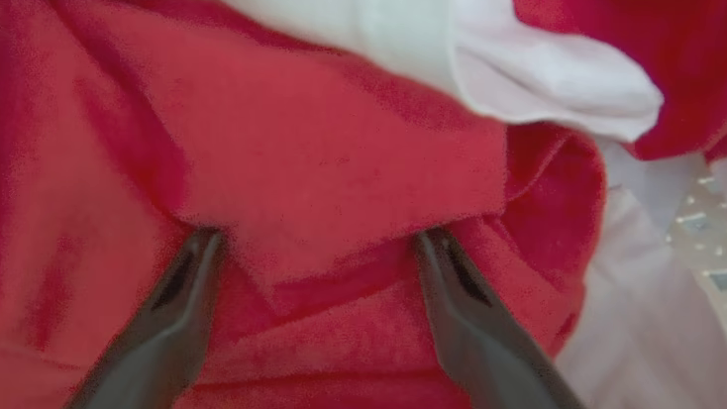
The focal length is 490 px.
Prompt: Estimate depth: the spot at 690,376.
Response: Measured from the camera, the spot at 690,376 is 11.3 centimeters away.

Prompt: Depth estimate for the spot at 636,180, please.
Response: Measured from the camera, the spot at 636,180 is 12.9 centimeters away.

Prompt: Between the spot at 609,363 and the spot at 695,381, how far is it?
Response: Measured in 3D, the distance from the spot at 695,381 to the spot at 609,363 is 1.7 centimeters.

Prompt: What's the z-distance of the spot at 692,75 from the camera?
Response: Relative to the camera, the spot at 692,75 sits at a depth of 10.5 centimeters.

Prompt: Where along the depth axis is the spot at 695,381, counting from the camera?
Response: The camera is separated from the spot at 695,381 by 11.2 centimeters.

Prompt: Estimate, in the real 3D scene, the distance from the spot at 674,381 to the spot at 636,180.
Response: The estimated distance from the spot at 636,180 to the spot at 674,381 is 4.9 centimeters.

